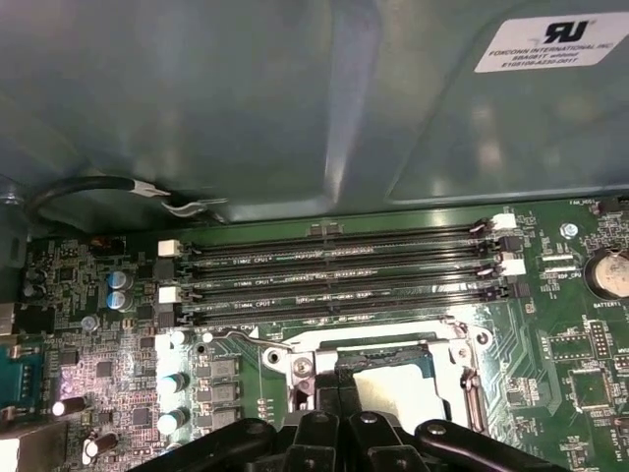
**Estimate how far from the lens the case wall located at (295, 97) is. [cm]**
about 10.1 centimeters

**Please report the distance between the lens and the surface at (440, 243). [cm]**
about 18.4 centimeters

**What is the depth value of the chip located at (398, 391), in cm?**
about 16.3 centimeters

**Estimate depth: the surface at (51, 24). [cm]**
about 7.2 centimeters

**camera to the surface at (88, 185) distance pls
[cm]**
about 12.9 centimeters

